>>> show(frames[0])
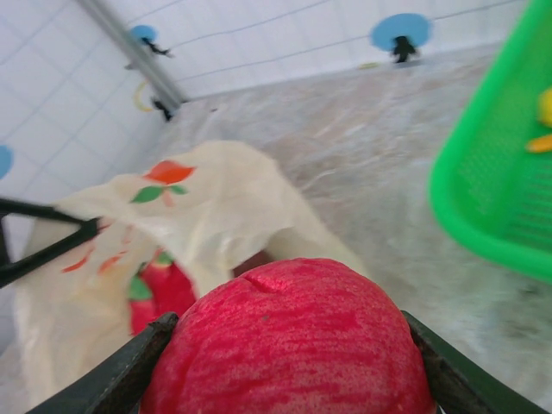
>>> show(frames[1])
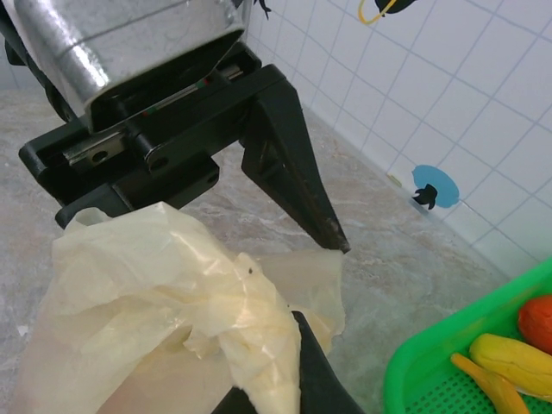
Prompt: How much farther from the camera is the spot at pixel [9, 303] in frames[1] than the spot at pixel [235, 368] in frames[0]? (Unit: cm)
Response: 27.6 cm

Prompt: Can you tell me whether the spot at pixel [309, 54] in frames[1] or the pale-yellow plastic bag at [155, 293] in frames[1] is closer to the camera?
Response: the pale-yellow plastic bag at [155, 293] in frames[1]

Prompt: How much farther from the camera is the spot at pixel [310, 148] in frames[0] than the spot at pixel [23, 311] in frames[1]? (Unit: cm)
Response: 16.0 cm

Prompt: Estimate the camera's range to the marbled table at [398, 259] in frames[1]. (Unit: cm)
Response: 48.6 cm

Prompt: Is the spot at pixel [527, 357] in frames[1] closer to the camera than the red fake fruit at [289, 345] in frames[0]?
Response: no

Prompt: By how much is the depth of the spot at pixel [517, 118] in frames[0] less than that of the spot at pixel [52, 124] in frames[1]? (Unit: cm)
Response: 22.5 cm

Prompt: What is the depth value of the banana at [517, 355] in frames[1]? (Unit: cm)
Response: 36.9 cm

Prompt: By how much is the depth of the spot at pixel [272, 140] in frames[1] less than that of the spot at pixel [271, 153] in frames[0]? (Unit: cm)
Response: 38.8 cm

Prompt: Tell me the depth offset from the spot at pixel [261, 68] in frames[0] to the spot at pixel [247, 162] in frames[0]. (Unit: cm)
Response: -31.4 cm

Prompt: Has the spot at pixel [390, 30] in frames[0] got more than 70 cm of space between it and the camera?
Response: no

